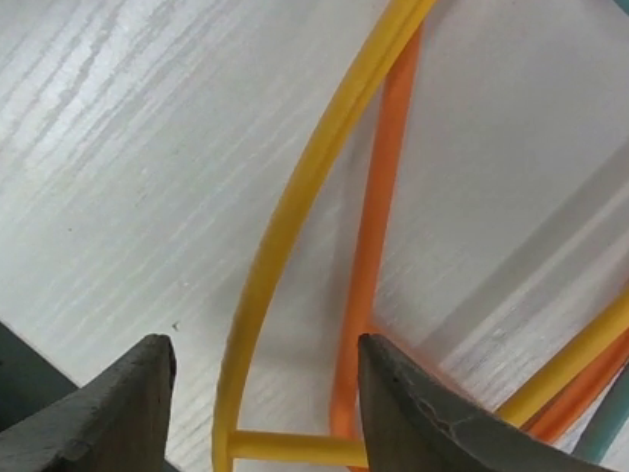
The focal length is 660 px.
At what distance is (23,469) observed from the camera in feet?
0.232

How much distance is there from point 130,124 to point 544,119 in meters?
0.103

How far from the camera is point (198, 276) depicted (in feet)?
0.572

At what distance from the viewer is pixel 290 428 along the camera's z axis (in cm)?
18.6

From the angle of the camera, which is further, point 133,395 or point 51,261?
point 51,261

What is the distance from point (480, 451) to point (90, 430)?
0.051 m

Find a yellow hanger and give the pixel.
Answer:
(293, 203)

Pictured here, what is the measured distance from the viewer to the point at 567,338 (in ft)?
0.603

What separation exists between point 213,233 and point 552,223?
88 millimetres

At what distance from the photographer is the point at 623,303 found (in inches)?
6.67

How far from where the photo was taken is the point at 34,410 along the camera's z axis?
0.599 ft

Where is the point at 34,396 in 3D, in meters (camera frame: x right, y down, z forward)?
(-0.081, 0.046, 0.182)

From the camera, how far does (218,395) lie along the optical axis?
0.171 m

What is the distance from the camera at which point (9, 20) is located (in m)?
0.157

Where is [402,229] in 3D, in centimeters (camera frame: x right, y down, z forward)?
(2.3, -0.2, 17.4)

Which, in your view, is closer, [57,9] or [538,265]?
[57,9]

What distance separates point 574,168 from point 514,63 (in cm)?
3.1
